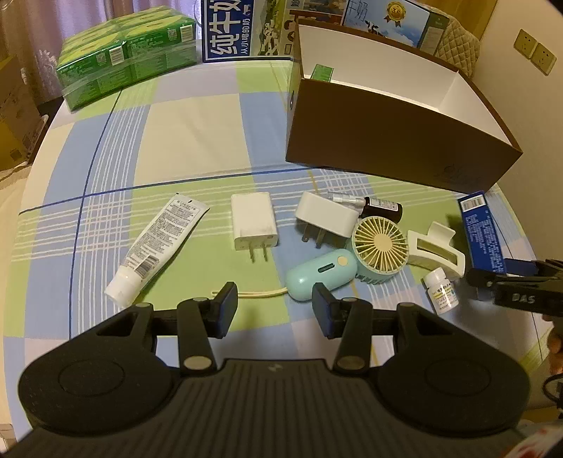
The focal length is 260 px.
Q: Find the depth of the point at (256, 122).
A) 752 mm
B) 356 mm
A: B
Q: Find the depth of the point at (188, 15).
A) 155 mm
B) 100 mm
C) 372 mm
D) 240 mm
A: C
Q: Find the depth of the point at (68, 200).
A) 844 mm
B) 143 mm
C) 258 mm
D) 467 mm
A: C
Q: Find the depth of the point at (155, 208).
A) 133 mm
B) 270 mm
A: B
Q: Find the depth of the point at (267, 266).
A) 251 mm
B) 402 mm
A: A
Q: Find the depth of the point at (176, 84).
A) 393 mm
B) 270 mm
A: A
